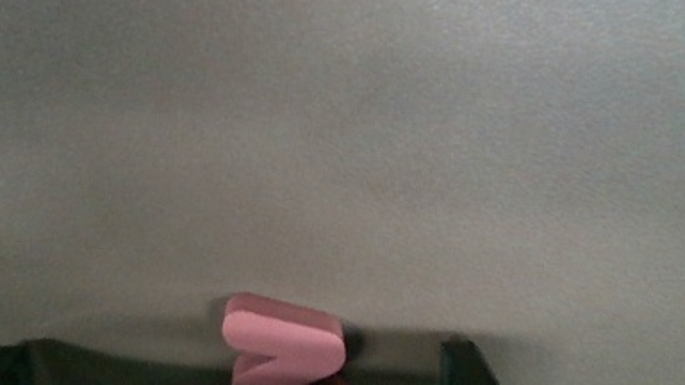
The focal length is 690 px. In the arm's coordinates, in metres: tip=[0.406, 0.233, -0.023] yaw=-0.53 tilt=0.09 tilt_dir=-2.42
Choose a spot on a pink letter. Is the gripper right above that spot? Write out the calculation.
Pink letter: pixel (282, 341)
Where the gripper would land: (238, 353)
Error right in the picture ≈ 0.011 m
Error up in the picture ≈ 0.016 m
Picture right, in the arm's axes = (cos(yaw), sin(yaw)) = (cos(-0.53), sin(-0.53)) = (0.863, -0.506)
Picture up, in the arm's axes = (-sin(yaw), cos(yaw)) = (0.506, 0.863)
Move = error right × picture right + error up × picture up = 0.011 × (0.863, -0.506) + 0.016 × (0.506, 0.863) = (0.018, 0.008) m
Target = tip + move = (0.406, 0.233) + (0.018, 0.008) = (0.424, 0.241) m
Length of the move = √(0.018² + 0.008²) = 0.01970 m
Lined up (within 0.02 m)? 0.01970 < 0.02, so yes
